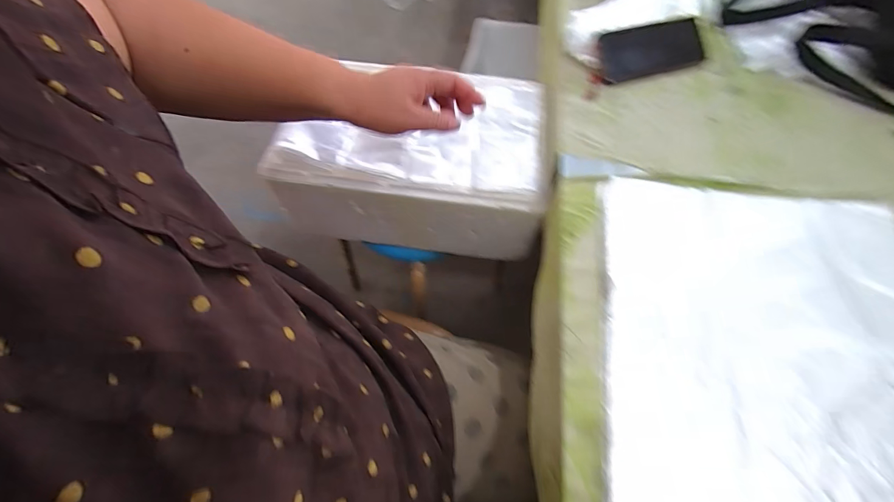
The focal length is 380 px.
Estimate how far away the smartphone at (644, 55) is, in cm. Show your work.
Edges: (599, 61), (700, 38)
Real span across the line of sight: about 15.1 cm
Span in pixels = sqrt((700 - 599)^2 + (61 - 38)^2) = 104 px
Depth = focal length * real span / span in pixels = 380 * 15.1 / 104 = 55.2 cm
